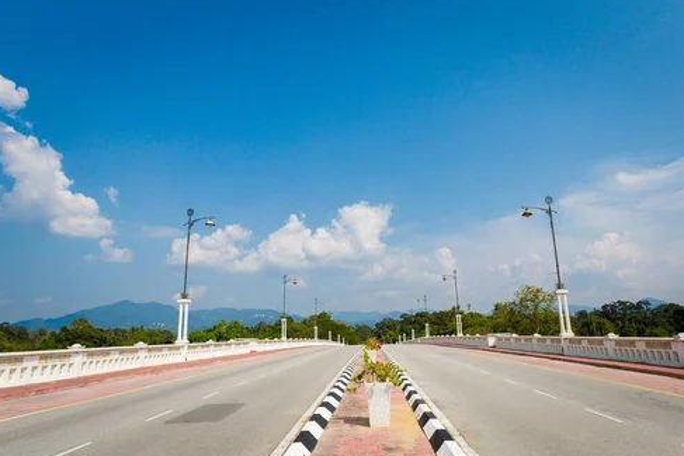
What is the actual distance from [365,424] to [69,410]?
8.46 m

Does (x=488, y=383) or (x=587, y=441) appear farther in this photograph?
(x=488, y=383)

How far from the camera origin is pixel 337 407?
1238cm

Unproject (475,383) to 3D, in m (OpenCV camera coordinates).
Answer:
(5.01, 5.88, 18.03)

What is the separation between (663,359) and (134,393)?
21.4 m

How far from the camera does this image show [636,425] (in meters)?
9.52

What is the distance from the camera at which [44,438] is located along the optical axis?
31.4ft

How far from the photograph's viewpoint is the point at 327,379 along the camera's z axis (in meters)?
20.7

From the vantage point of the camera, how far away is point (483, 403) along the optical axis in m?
13.1

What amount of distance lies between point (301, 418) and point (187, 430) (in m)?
2.40

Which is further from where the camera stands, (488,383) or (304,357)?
(304,357)

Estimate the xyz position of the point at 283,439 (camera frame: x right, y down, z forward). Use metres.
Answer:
(-1.06, 3.86, 8.87)

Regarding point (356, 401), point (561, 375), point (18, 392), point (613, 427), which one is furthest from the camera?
point (561, 375)

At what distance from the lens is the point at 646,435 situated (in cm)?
861

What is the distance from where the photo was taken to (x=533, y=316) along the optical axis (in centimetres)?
7753

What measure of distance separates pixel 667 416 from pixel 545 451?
191 inches

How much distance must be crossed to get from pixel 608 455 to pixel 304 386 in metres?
12.5

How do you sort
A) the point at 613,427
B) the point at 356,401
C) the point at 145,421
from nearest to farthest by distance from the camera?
the point at 613,427 < the point at 145,421 < the point at 356,401

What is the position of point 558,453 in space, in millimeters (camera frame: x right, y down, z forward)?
(3398, 3563, 7491)

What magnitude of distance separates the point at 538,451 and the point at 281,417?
596 centimetres

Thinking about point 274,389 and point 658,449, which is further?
point 274,389

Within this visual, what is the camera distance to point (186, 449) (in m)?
8.28

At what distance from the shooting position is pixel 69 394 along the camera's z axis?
55.2ft
